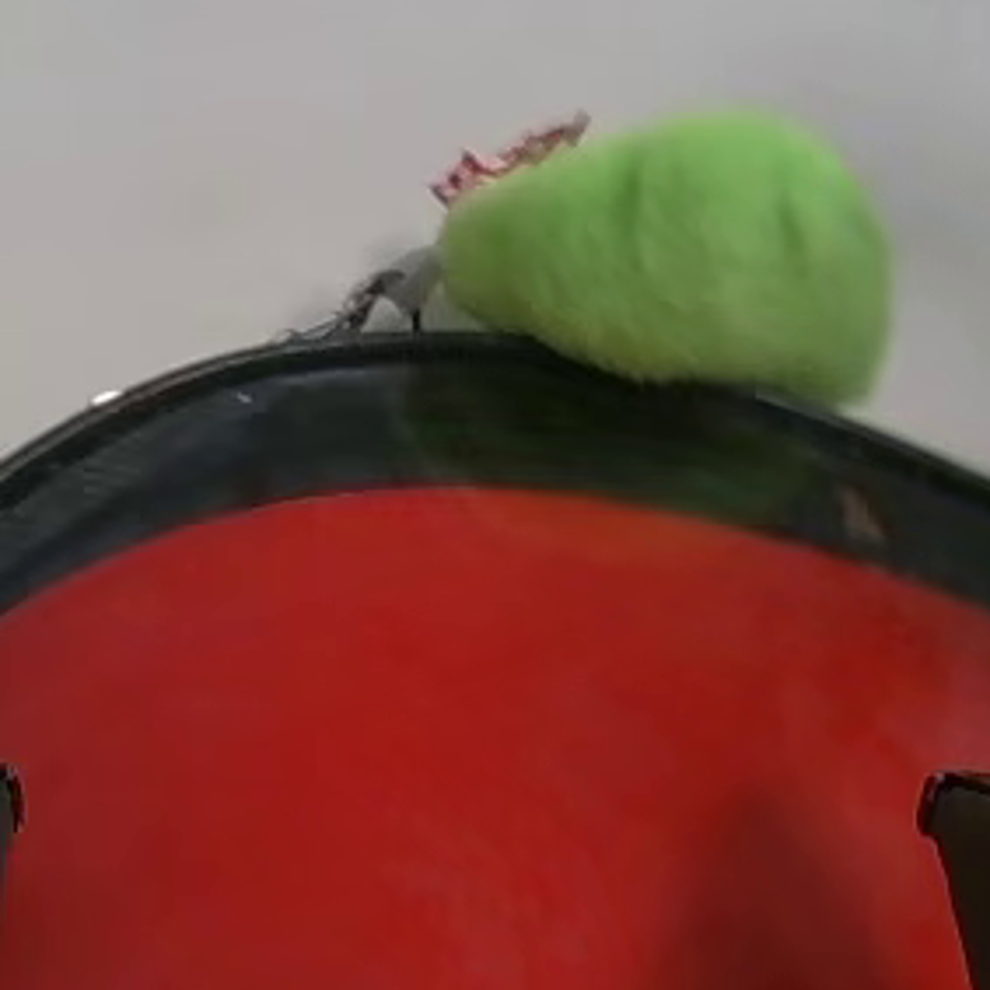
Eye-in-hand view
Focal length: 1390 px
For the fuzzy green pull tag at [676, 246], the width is 28mm.
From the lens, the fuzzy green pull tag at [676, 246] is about 147mm away.
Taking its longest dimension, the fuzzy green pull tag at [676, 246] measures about 52mm.
